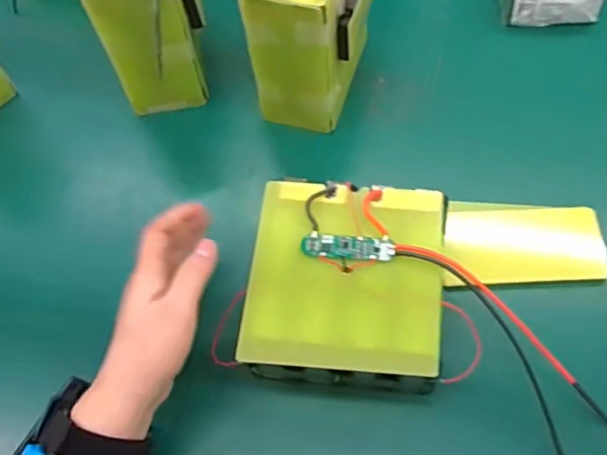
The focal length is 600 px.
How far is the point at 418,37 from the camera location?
63.6cm

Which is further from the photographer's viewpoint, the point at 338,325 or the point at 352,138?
the point at 352,138

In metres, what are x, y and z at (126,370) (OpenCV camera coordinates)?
(-0.111, 0.093, 0.390)

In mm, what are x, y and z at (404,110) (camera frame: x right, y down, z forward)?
(106, -116, 608)

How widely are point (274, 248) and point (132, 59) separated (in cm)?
24.1

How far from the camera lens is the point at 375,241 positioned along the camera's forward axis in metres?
0.43

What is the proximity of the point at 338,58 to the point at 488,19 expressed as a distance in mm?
218

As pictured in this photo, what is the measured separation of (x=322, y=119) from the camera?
0.57 meters

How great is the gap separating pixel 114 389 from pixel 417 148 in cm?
37.4

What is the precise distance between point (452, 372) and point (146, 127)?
0.41 m

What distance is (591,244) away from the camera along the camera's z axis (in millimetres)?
494

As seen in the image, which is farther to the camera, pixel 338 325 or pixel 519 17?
pixel 519 17

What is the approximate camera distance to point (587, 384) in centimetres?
43.0

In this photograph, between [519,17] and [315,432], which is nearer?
[315,432]

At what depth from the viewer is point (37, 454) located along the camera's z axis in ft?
1.24

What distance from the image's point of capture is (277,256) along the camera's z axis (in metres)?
0.43

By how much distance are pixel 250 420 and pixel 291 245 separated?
0.440ft

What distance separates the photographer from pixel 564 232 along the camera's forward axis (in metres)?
0.50

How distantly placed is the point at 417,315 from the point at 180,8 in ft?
1.08

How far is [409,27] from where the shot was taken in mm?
643

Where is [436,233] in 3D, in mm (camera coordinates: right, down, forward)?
(100, 5, 435)
